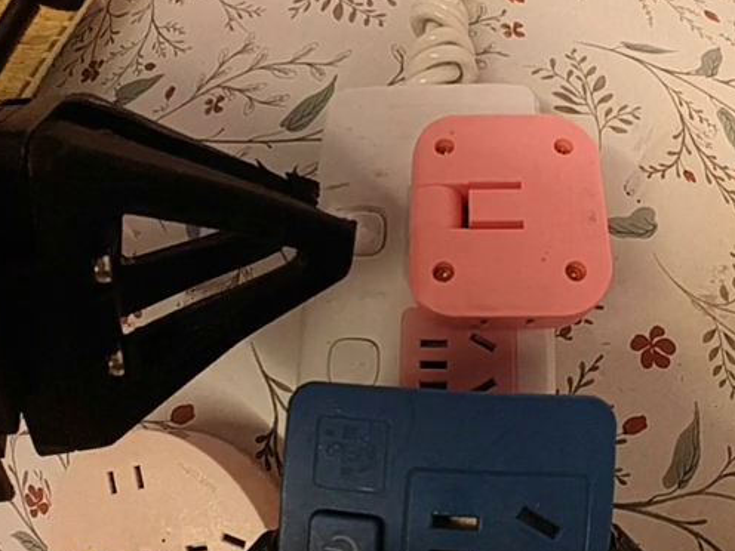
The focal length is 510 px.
Does the pink adapter measure narrower than 3 centimeters? Reply YES or NO.
Answer: NO
With respect to the blue plug, where is the pink adapter in depth from the camera: closer or farther?
Answer: farther
What vertical direction in the picture is the pink adapter from the blue plug, up or down?
Answer: up
In this wrist photo, which way must the pink adapter be shifted sideways to sit at the horizontal centre?
Answer: left
